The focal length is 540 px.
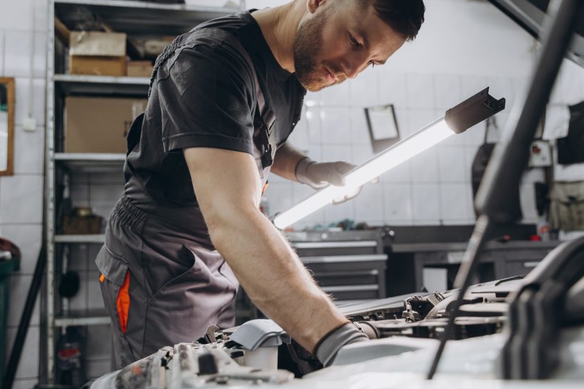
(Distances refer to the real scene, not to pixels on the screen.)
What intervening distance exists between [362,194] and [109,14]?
7.09 feet

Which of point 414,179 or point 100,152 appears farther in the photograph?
point 414,179

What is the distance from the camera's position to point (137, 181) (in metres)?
1.43

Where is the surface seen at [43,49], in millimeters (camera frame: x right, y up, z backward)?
(-1576, 920, -3435)

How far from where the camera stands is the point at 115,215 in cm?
151

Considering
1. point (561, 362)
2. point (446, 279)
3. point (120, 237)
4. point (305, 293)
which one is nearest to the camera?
point (561, 362)

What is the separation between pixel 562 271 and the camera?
48 centimetres

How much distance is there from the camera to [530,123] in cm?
42

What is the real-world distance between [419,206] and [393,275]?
0.77 meters

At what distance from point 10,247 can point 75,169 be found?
2.10ft

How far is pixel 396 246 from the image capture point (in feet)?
11.2

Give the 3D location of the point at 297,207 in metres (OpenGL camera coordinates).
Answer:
(0.02, -0.04, -1.61)

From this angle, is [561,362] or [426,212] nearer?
[561,362]

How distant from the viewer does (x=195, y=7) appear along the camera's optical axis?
3.23 meters

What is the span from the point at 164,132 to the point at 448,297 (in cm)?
66

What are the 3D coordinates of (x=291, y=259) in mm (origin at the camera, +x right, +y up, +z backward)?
(0, -107, -903)

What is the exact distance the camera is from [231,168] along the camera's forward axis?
1.00 metres

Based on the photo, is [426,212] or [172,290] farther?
[426,212]

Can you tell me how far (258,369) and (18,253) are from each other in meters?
3.04

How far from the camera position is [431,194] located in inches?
168

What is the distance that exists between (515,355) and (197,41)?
0.95 m

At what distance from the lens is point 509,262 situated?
3462 millimetres

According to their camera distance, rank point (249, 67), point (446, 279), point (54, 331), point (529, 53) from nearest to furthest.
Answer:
point (249, 67) < point (54, 331) < point (446, 279) < point (529, 53)
